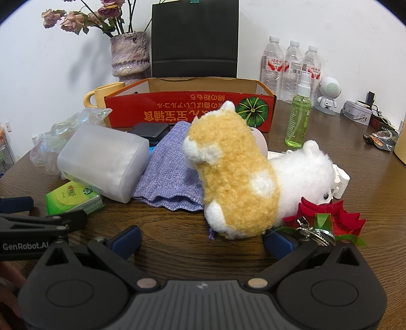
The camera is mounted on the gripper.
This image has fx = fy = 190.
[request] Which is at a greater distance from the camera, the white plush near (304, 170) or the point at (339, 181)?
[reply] The point at (339, 181)
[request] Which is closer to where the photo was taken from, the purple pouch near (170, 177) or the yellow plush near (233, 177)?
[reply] The yellow plush
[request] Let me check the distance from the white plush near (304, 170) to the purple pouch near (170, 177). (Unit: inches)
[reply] Approximately 5.1 inches
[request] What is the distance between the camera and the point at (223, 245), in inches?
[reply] Approximately 5.9 inches
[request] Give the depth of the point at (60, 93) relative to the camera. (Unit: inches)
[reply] Approximately 26.1 inches
